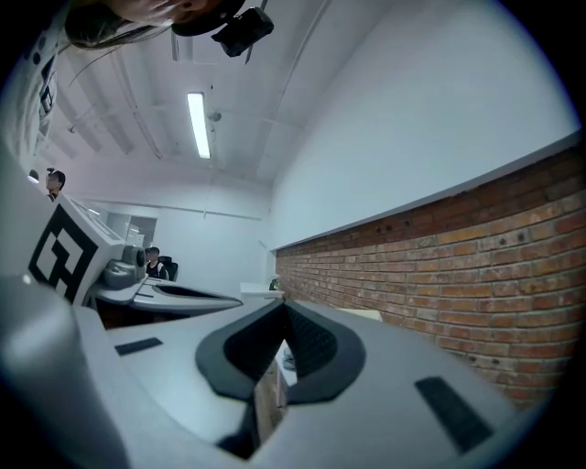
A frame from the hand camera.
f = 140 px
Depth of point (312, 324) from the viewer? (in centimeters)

About 7.7 cm.

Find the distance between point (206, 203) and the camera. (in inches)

About 105.4 in.

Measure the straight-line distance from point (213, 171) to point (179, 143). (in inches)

About 38.9 in.

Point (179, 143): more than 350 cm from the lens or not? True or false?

False.

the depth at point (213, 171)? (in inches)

About 111.7 in.

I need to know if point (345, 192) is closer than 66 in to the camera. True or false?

True.

